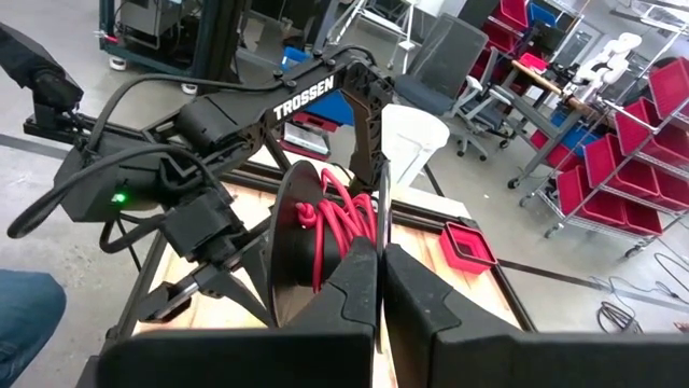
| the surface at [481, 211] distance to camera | 290.7 cm. |
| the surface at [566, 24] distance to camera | 453.8 cm. |
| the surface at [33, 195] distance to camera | 136.6 cm. |
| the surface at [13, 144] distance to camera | 150.7 cm. |
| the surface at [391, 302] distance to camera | 8.4 cm. |
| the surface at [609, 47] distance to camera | 307.9 cm. |
